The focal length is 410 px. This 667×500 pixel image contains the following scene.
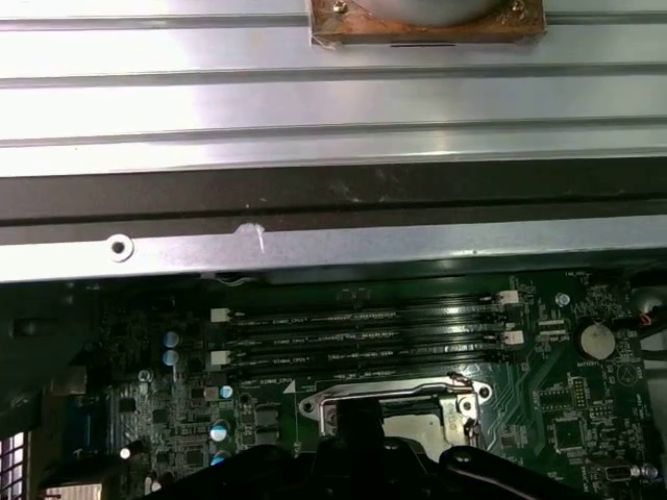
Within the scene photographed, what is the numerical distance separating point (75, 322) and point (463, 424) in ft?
0.617

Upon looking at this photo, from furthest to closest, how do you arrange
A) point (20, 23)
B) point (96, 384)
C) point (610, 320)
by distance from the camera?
point (20, 23) → point (610, 320) → point (96, 384)

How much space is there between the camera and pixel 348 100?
27.0cm

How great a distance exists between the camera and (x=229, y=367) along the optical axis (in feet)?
0.690

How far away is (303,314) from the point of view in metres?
0.221

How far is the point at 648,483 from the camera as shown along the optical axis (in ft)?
0.723

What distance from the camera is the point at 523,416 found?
0.732 feet

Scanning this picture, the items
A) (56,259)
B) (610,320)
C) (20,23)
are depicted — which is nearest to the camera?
(56,259)

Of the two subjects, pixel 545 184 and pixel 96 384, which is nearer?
pixel 545 184

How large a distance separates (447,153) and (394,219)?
0.695ft

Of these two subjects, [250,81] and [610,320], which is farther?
[250,81]

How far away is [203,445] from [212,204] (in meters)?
0.176

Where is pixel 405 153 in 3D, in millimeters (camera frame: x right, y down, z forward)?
(48, -66, 268)

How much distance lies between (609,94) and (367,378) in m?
0.257

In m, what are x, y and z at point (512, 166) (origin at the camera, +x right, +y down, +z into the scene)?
(0.035, -0.017, 0.080)

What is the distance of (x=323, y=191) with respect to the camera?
0.076 m

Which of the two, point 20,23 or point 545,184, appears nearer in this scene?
point 545,184

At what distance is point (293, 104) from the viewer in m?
0.267

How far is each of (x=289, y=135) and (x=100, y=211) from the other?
204 millimetres

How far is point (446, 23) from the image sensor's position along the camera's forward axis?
270mm

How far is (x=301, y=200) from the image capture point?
0.076m

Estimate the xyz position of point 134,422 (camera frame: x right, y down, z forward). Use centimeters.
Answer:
(-10.0, 8.5, 20.8)

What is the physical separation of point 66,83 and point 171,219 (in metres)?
0.253
